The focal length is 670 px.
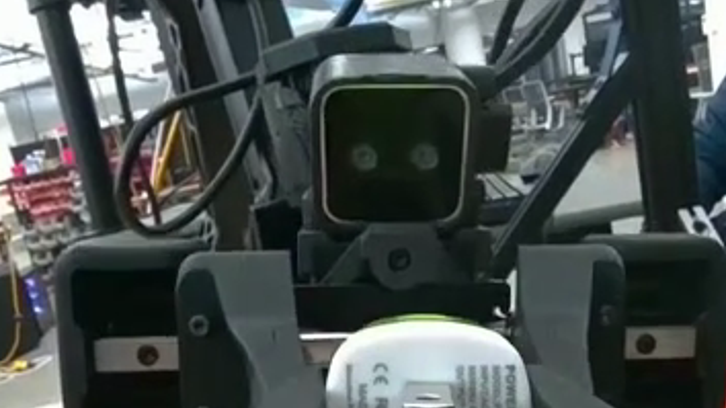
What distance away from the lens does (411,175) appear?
194 mm

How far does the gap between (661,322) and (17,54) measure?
16.304ft

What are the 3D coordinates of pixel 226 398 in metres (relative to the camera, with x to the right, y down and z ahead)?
(-0.034, 0.049, 0.162)

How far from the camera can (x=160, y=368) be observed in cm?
17.8

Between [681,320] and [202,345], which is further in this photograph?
[681,320]

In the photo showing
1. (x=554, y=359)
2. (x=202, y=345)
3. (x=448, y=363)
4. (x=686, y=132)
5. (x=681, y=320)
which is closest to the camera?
(x=448, y=363)

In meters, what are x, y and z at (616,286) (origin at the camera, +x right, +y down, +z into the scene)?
(0.064, 0.021, 0.167)

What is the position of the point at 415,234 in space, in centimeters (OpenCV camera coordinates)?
(1.5, 0.9, 19.2)

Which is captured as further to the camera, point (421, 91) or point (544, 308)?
point (421, 91)

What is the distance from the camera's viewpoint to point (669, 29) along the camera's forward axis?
510 mm

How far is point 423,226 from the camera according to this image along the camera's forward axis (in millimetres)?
194

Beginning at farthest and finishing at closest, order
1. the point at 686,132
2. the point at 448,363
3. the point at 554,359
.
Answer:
the point at 686,132, the point at 554,359, the point at 448,363

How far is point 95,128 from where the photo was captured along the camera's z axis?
96.0cm

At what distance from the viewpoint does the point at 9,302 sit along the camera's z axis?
3.802 m

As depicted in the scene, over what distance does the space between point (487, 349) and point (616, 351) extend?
3.56 inches

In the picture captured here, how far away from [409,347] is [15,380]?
394.1 centimetres

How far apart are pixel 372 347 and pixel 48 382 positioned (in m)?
3.691

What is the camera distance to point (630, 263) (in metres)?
0.184

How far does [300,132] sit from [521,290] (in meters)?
0.128

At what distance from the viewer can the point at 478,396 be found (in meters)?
0.086

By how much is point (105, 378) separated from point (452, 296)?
0.321ft

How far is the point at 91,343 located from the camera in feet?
0.574

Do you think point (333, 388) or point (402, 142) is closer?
point (333, 388)
